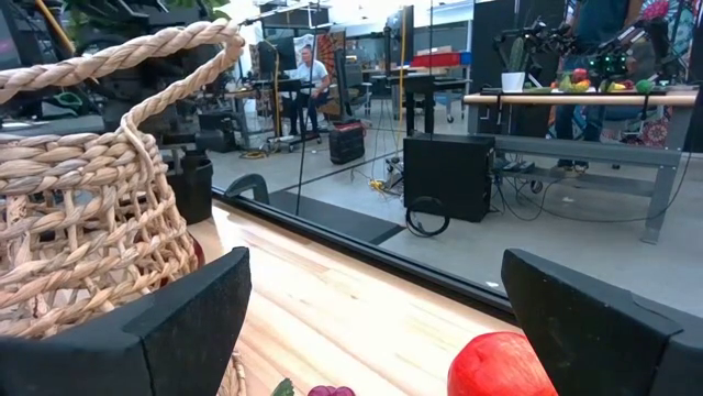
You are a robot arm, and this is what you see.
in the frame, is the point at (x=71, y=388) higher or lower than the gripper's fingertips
lower
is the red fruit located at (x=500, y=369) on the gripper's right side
yes
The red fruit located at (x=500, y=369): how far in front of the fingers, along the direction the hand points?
~74 mm
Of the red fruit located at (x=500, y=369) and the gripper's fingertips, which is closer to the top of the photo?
the gripper's fingertips
